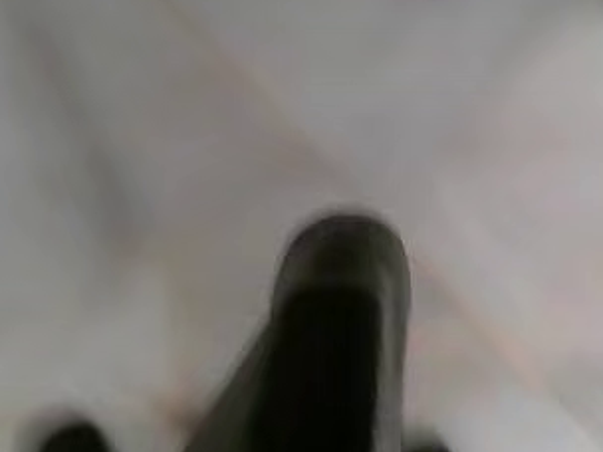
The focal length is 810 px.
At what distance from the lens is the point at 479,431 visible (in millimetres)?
625

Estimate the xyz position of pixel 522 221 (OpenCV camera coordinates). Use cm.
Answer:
(18.0, -0.3, 63.5)

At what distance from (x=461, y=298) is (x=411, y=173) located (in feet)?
0.36

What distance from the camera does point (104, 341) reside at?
2.239 feet

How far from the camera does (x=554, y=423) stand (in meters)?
0.61

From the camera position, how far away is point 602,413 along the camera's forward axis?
23.90 inches

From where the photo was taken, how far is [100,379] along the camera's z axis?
26.73 inches

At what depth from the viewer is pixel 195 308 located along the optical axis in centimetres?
67.1

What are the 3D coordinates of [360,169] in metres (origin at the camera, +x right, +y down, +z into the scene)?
(0.050, -0.047, 0.669)

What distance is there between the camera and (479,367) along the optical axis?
0.63 m

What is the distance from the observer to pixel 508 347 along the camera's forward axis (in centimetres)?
62.7

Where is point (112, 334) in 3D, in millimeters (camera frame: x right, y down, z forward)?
(-150, 88, 682)

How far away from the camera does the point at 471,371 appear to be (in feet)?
2.07
